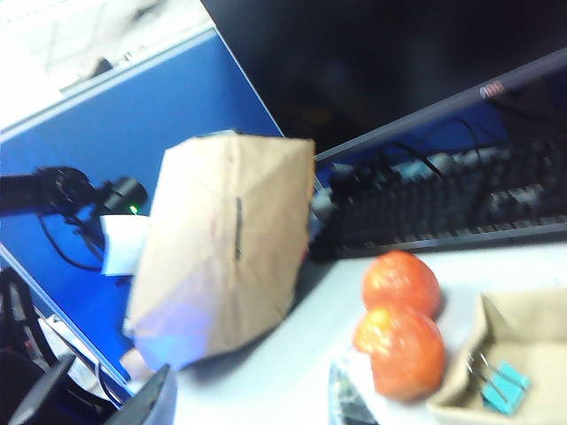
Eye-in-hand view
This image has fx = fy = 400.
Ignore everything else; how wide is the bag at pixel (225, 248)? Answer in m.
Approximately 0.208 m.
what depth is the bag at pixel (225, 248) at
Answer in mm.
Approximately 489 mm.
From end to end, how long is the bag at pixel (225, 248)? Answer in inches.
Approximately 11.6 in.
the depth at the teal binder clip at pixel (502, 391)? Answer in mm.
Approximately 283 mm.
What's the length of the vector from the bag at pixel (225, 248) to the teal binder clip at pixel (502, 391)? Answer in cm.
Approximately 31.7 cm.
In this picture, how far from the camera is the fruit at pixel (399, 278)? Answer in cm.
Approximately 38.5 cm.
